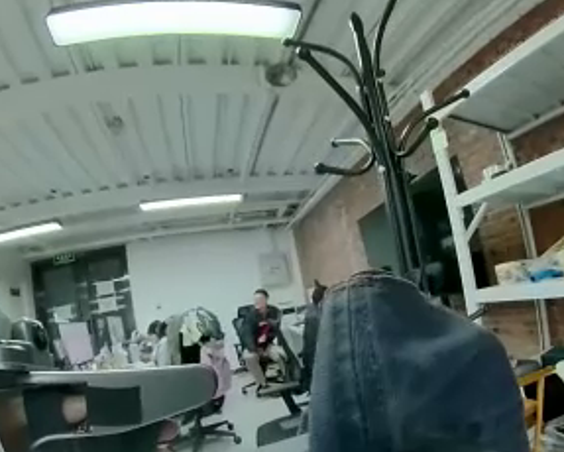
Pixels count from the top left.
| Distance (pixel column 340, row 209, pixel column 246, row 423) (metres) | 2.60 |
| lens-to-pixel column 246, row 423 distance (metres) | 2.55 |
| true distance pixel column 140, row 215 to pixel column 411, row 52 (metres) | 3.90 |
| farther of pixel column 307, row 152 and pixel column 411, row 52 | pixel column 307, row 152 |
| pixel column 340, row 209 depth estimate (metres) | 3.60 |
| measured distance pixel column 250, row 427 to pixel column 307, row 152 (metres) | 3.07 |
